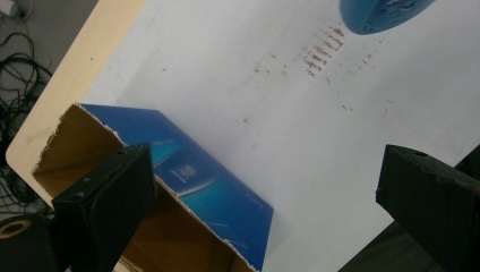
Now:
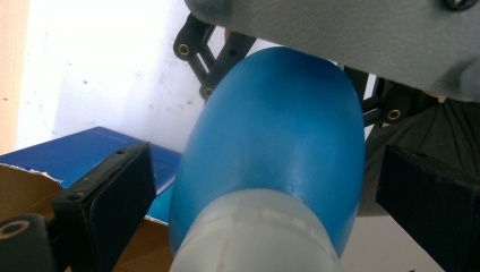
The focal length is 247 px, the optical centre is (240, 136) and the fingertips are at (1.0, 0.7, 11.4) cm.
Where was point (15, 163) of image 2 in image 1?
[95, 115]
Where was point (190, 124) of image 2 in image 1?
[237, 139]
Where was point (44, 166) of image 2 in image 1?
[116, 126]
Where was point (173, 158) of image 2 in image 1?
[213, 163]
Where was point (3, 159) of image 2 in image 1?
[89, 108]
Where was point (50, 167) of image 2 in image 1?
[119, 129]
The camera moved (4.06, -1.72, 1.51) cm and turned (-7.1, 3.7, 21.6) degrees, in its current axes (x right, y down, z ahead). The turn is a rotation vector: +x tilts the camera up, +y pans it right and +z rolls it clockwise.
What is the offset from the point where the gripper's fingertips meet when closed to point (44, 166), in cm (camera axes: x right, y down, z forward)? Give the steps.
Match in image 1: (116, 126)
Lens distortion: small
With the camera's turn undone = (116, 126) rotated by (7.1, -3.7, -21.6) degrees = (95, 146)
Disparity in x = 95 − 44 = 51 px
Pixels from centre = 95 − 240 = -145 px
Depth = (focal length × move right − pixels from centre × move ahead) / disparity = (247 × 4.06 − (-145) × 1.51) / 51 = (1002.82 − (-218.95)) / 51 = 1221.77 / 51 = 24.0 cm
Right of the camera ≈ -19.3 cm
Down from the camera ≈ 2.9 cm
Offset = (right, down, depth) − fingertips = (-19.3, 2.9, 24.0) − (1.0, 0.7, 11.4) = (-20.3, 2.2, 12.6) cm
Would the fingertips close on that exact spot? no
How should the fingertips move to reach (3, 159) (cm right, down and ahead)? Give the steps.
Match in image 1: (89, 108)
Lens distortion: small
With the camera's turn undone = (89, 108) rotated by (7.1, -3.7, -21.6) degrees = (60, 140)
Disparity in x = 60 − 3 = 57 px
Pixels from centre = 60 − 240 = -180 px
Depth = (focal length × move right − pixels from centre × move ahead) / disparity = (247 × 4.06 − (-180) × 1.51) / 57 = (1002.82 − (-271.8)) / 57 = 1274.62 / 57 = 22.4 cm
Right of the camera ≈ -21.7 cm
Down from the camera ≈ 2.1 cm
Offset = (right, down, depth) − fingertips = (-21.7, 2.1, 22.4) − (1.0, 0.7, 11.4) = (-22.7, 1.4, 11.0) cm
Would the fingertips close on that exact spot? no
